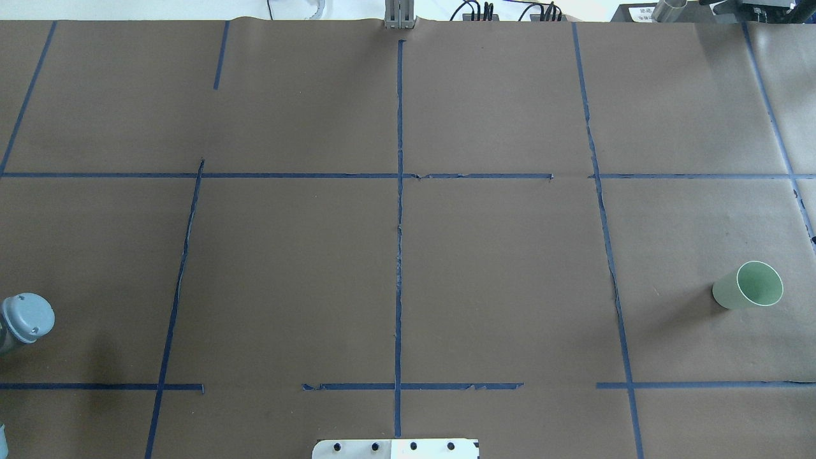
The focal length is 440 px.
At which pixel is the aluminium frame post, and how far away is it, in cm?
(398, 14), 99.2 cm
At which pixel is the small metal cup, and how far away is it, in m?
(665, 11), 1.077 m
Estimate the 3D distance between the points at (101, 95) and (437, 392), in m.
0.937
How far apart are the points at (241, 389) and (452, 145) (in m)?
0.611
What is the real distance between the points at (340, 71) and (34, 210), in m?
0.668
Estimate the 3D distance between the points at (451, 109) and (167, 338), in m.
0.707
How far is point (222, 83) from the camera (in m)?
0.972
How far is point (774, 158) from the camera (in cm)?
92.2
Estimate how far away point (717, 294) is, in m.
0.803
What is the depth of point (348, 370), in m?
0.764
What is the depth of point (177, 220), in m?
0.858
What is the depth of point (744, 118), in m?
0.946
